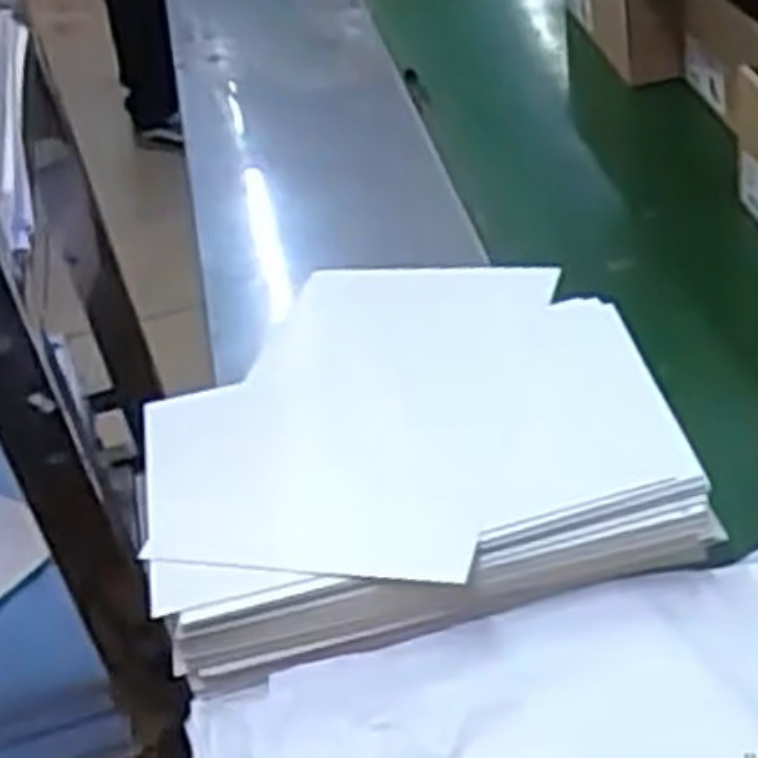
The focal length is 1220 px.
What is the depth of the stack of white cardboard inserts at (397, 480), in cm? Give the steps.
Opposite edges: (141, 558), (672, 409)
Actual size ~ 35.9 cm
Size in pixels = sqrt((672 - 141)**2 + (558 - 409)**2) = 552 px
Depth = focal length * actual size / size in pixels = 1220 * 35.9 / 552 = 79.3 cm
